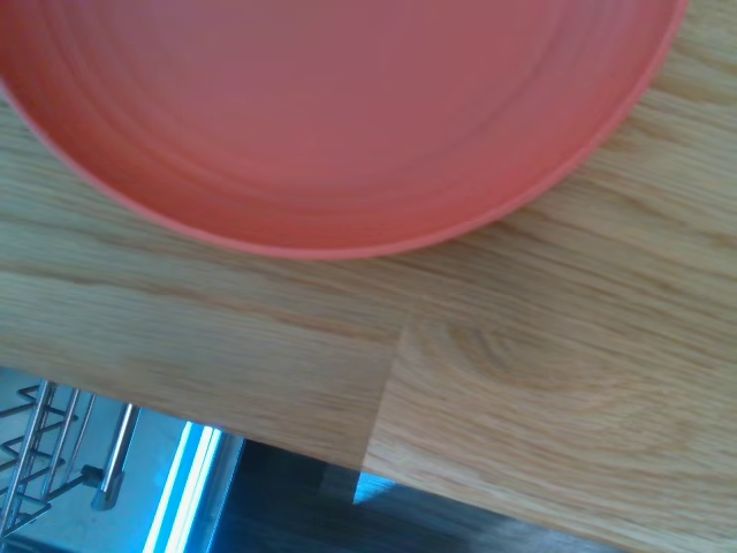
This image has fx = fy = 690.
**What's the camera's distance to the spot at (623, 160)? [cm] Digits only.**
22.3

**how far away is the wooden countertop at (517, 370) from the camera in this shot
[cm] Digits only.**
22.3

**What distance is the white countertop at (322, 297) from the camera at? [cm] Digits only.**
not visible

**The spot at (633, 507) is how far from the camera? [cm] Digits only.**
22.3

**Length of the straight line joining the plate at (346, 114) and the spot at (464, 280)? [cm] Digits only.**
6.5

